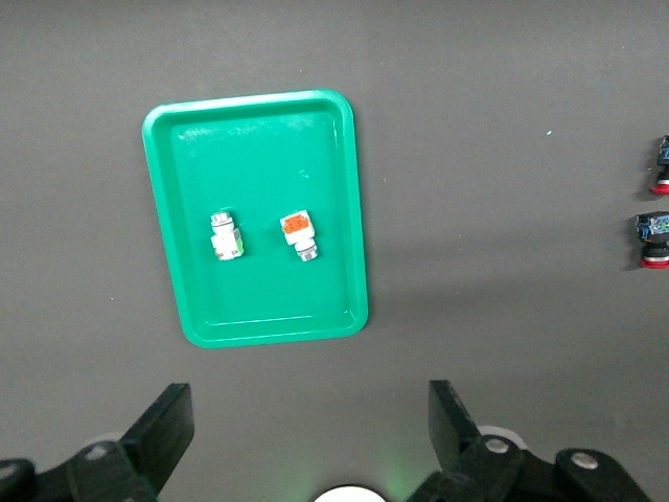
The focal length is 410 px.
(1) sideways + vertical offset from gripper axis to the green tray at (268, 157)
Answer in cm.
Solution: Left: 8.2 centimetres, then up: 15.9 centimetres.
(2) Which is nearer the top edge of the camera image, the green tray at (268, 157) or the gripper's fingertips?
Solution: The green tray at (268, 157).
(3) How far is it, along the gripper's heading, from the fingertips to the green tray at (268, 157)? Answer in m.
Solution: 0.387 metres.
